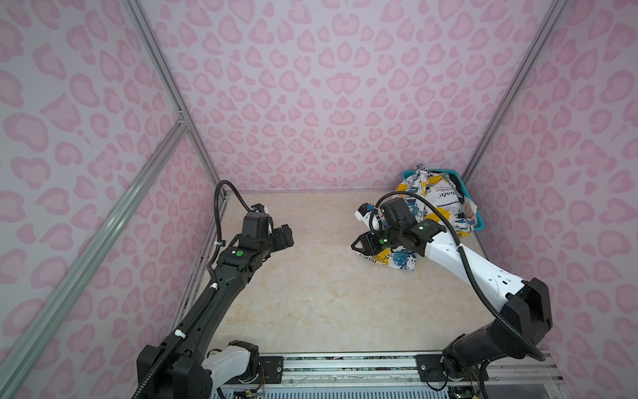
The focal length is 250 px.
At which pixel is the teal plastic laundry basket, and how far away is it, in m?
(405, 175), 1.156 m
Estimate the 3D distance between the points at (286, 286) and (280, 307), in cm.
7.9
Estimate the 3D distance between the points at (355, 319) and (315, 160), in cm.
68.3
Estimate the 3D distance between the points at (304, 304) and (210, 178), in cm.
73.2
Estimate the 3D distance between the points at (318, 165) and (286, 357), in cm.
77.3
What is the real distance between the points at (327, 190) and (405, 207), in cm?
66.5
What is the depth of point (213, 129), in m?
1.010
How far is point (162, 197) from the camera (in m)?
0.859
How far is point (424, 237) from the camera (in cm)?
56.1
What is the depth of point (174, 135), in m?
0.869
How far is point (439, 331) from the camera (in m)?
0.821
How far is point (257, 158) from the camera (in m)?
1.121
